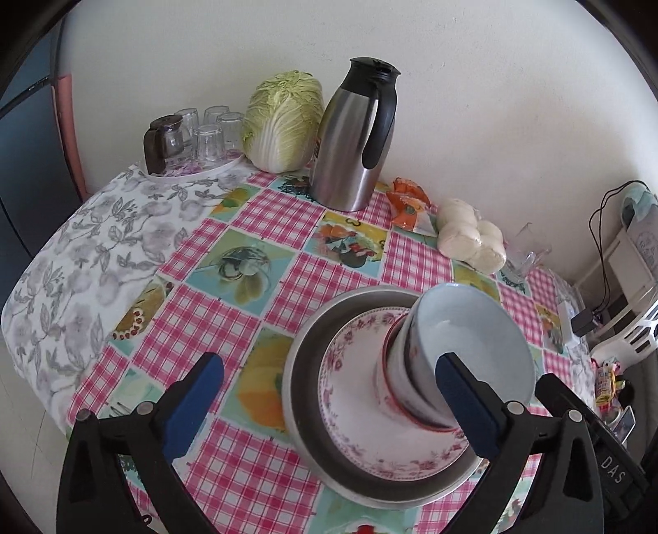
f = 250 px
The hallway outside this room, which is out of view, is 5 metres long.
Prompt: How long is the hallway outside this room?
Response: The hallway is 5 metres long.

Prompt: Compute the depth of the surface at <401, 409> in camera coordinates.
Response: 16 cm

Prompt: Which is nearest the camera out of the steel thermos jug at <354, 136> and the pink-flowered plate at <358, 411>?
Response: the pink-flowered plate

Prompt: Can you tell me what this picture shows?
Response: A robot gripper reaches over a table set with a metal basin of dishes, a cabbage, a flask, glasses and some packaged food.

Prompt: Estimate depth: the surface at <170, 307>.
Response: 27 cm

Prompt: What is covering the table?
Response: A pink checked, food-patterned tablecloth

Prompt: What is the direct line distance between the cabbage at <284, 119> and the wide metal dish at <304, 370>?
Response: 39 cm

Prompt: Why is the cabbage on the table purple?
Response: The cabbage isn't purple; it's pale green.

